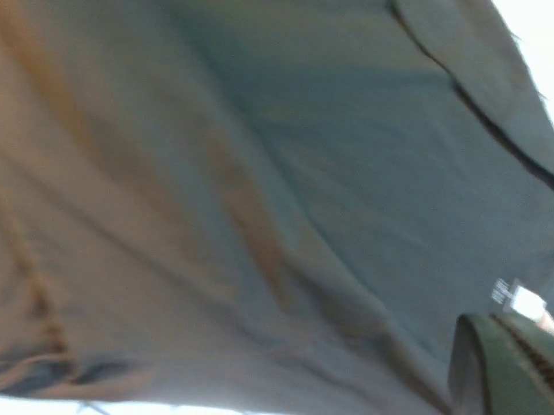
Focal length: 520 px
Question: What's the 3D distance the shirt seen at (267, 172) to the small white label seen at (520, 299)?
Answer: Roughly 220 mm.

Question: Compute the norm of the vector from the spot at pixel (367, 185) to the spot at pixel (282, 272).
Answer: Roughly 96 mm.

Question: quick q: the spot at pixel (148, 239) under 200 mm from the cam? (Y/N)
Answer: N.

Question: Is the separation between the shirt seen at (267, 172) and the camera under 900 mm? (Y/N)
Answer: Y.

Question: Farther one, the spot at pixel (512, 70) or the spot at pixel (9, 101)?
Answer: The spot at pixel (512, 70).

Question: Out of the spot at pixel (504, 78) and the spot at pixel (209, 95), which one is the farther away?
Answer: The spot at pixel (504, 78).

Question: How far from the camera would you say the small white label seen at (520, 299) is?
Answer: Roughly 400 mm.

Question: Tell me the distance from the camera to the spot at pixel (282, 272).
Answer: Roughly 365 mm.

